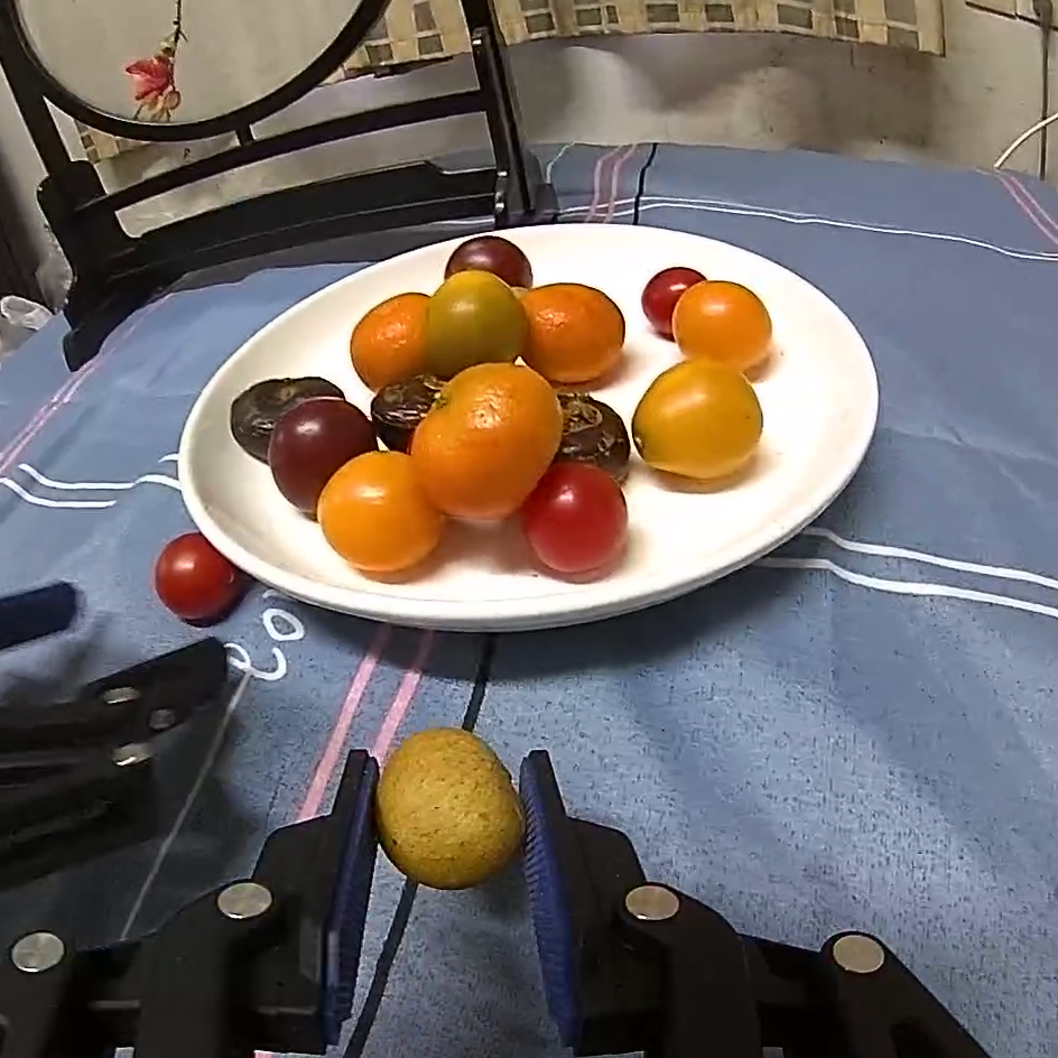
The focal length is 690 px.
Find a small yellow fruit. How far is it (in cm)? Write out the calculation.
Position in the image: (449, 807)
Opposite edges: (450, 727), (450, 890)
Apparent span = 890 - 727 = 163 px
Actual span ≈ 2.7 cm
Depth = focal length * actual span / apparent span = 690 * 2.7 / 163 = 11.4 cm
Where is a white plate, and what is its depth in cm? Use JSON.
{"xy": [817, 497], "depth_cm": 15.8}
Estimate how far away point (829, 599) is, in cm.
17.6
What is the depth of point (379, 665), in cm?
19.8
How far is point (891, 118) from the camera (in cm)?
66.6
